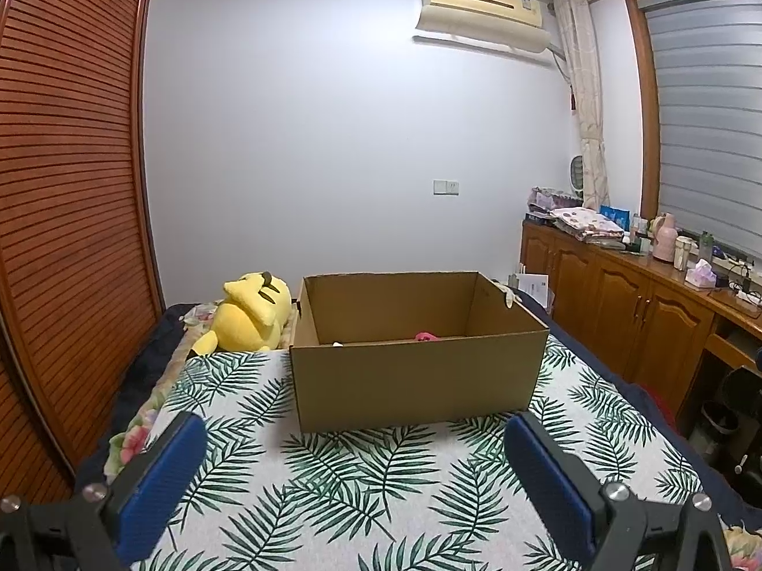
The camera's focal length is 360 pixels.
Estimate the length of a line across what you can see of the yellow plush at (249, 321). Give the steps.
Actual span ≈ 22.2 cm
Edges: (219, 306), (280, 337)
Span in pixels = sqrt((280 - 219)^2 + (337 - 306)^2) = 68 px
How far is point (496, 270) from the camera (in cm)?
239.9
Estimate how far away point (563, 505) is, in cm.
6.9
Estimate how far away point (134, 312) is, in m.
1.00
